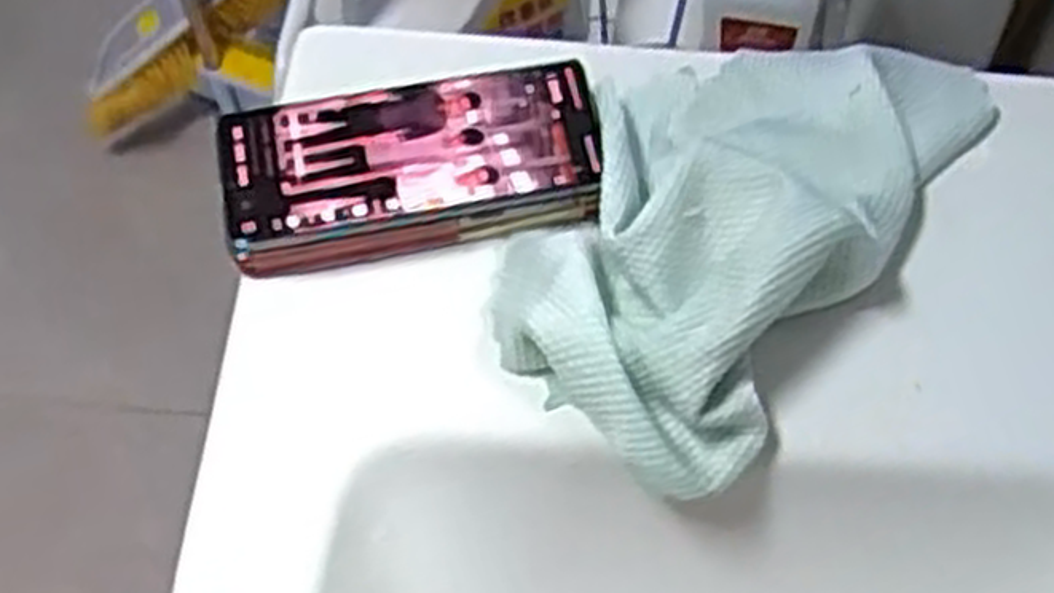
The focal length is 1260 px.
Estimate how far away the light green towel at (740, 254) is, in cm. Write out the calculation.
Endpoints: (948, 64), (647, 488)
Actual size ≈ 21.8 cm
Size in pixels = √((948 − 647)² + (488 − 64)²) = 520 px
Depth = focal length × actual size / size in pixels = 1260 × 21.8 / 520 = 52.8 cm
